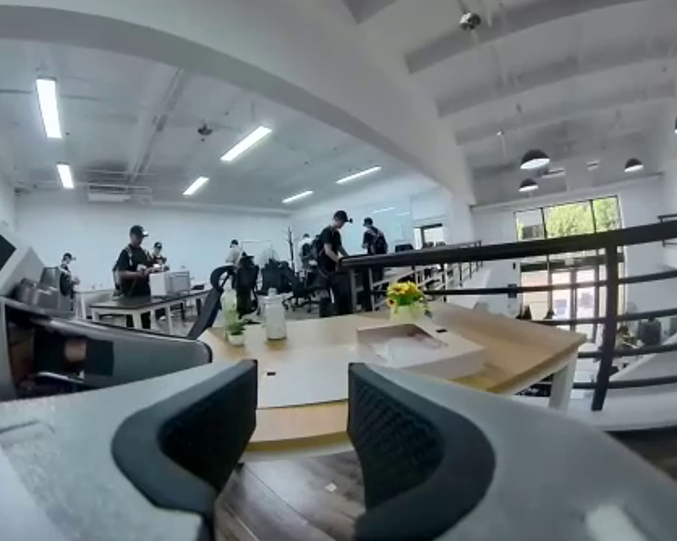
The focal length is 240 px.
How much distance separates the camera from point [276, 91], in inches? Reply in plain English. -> Point [276, 91] has a depth from the camera of 50.0 in.
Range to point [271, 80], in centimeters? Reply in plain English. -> The depth of point [271, 80] is 115.6 cm.
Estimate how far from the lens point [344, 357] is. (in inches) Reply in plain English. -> The estimated depth of point [344, 357] from the camera is 27.7 in.
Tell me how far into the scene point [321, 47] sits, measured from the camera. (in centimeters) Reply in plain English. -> Point [321, 47] sits 145.0 cm from the camera.
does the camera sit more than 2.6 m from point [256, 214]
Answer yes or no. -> Yes
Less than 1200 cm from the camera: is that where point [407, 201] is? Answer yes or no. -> Yes
